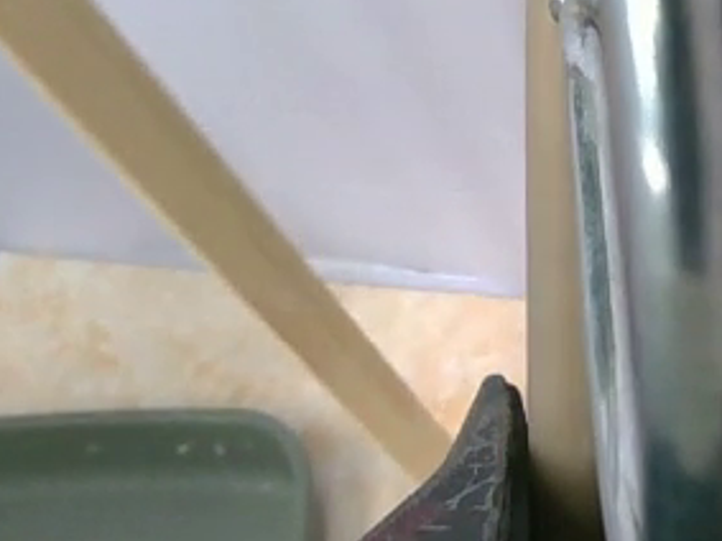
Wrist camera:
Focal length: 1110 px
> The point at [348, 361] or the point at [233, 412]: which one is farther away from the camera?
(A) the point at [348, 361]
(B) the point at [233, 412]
B
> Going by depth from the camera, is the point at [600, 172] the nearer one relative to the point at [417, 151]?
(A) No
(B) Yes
B
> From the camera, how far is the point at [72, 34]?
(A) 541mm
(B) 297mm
B
